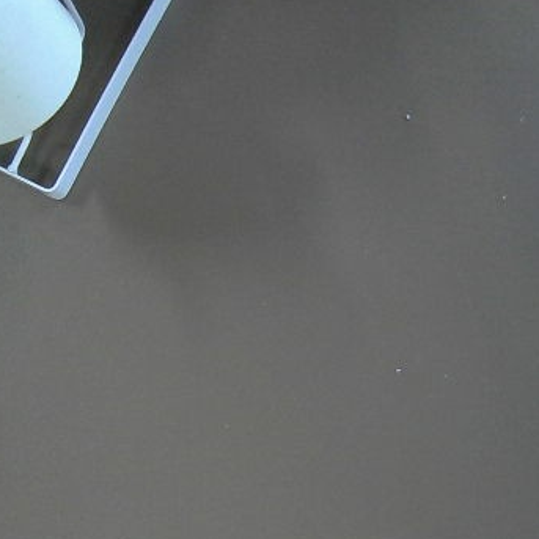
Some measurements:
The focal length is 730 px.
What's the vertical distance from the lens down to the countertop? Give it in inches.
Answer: 15.1 inches
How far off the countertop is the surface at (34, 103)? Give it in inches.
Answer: 3.9 inches
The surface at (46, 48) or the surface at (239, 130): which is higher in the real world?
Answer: the surface at (46, 48)
